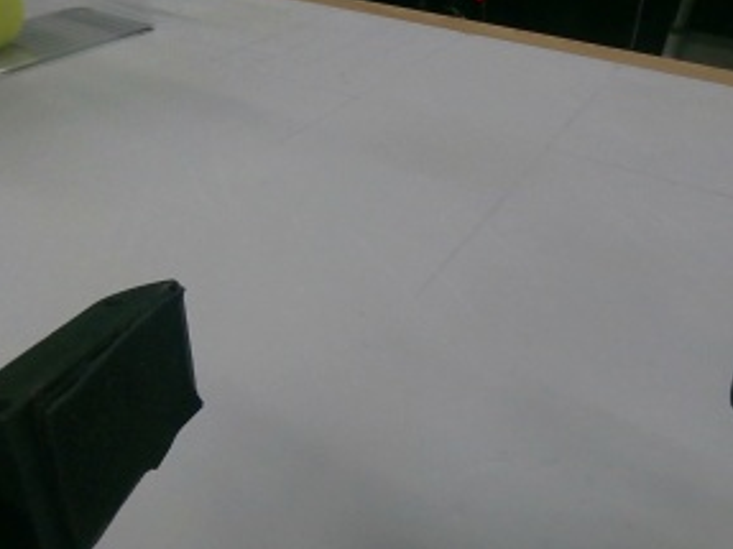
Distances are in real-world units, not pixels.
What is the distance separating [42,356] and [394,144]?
0.235 meters

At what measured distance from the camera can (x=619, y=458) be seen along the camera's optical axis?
5.63 inches

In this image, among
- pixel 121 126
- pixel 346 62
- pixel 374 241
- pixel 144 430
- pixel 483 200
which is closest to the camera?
pixel 144 430

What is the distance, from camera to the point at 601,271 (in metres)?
0.203

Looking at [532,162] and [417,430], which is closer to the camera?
[417,430]

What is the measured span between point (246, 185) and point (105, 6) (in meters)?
0.246

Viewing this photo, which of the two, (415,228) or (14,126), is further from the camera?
(14,126)

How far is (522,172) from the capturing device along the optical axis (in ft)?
0.856

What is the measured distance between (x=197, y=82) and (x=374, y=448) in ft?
0.925

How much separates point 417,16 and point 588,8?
116.3 cm

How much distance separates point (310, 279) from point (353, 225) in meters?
0.037

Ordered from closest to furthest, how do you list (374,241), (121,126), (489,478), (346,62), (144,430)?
1. (144,430)
2. (489,478)
3. (374,241)
4. (121,126)
5. (346,62)

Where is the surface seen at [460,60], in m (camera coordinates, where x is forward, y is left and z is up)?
(0.379, -0.066, 0.148)

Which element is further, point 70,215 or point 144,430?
point 70,215

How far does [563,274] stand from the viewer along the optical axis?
0.203 meters

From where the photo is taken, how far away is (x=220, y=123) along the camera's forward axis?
1.011 feet

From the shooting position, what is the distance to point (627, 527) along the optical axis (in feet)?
0.422

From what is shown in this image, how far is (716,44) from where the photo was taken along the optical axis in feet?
4.094

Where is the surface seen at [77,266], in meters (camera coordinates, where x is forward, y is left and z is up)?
(0.215, 0.106, 0.003)

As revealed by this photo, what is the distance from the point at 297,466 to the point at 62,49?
37.0 centimetres

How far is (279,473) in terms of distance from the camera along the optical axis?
0.475 ft

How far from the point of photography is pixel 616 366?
168mm

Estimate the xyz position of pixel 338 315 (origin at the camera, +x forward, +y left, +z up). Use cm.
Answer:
(19.0, 0.9, -1.4)
